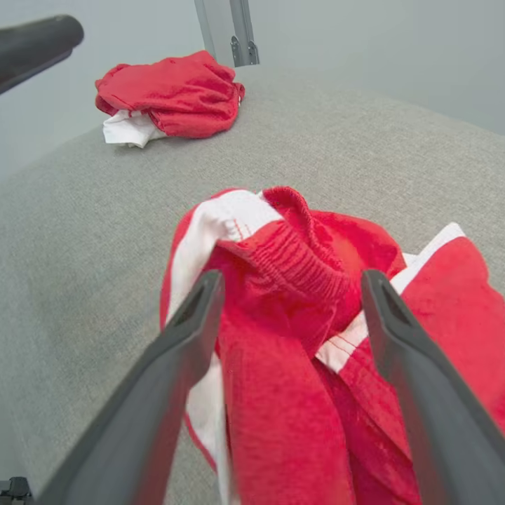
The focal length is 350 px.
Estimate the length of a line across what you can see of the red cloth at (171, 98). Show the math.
Actual size ≈ 17.2 cm
Edge pixels: (101, 110), (243, 87)
Size in pixels = √((243 − 101)² + (110 − 87)²) = 144 px
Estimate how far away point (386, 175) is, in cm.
31.0
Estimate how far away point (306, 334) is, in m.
0.16
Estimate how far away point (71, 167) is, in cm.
40.3
